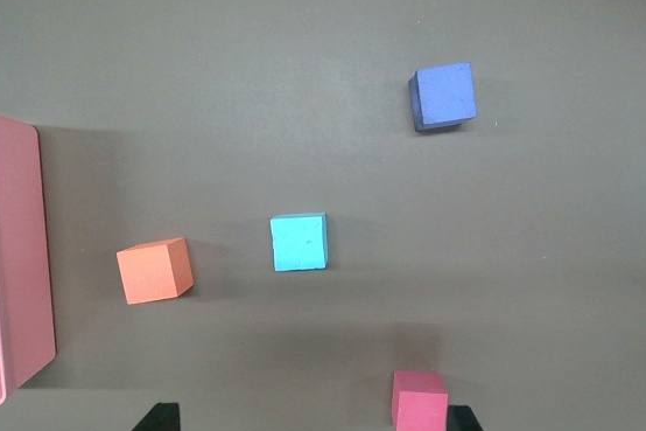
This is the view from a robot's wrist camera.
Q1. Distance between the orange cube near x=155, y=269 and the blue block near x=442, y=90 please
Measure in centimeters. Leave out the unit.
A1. 37.6

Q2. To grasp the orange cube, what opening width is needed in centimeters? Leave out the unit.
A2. 7.6

